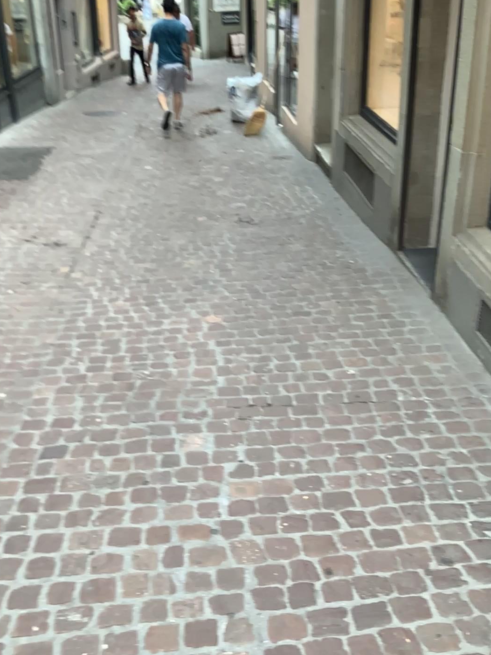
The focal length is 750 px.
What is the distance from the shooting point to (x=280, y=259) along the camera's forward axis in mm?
4943

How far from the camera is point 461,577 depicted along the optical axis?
2.15 m

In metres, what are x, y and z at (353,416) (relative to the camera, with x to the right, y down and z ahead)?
(0.43, 0.36, 3.04)

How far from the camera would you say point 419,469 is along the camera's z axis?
8.78ft

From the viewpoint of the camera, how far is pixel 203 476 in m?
2.68

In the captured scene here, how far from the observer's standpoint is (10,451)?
2877 millimetres

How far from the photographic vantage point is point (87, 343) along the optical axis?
3.82 meters

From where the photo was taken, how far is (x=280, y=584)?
2160mm

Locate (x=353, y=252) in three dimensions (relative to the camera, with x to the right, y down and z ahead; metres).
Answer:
(0.71, -0.50, 5.01)

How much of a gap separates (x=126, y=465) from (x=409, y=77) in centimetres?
306

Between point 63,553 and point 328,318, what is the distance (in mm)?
2106

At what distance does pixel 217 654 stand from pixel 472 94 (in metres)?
2.72

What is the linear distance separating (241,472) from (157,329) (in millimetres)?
1432

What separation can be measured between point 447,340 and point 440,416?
0.77 m

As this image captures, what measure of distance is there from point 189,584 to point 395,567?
601 mm

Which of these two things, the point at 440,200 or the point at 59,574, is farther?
the point at 440,200

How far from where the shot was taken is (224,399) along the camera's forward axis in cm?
321

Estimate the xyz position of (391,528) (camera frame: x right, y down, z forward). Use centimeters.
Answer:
(46, 63, 238)

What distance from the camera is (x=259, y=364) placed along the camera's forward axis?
352cm
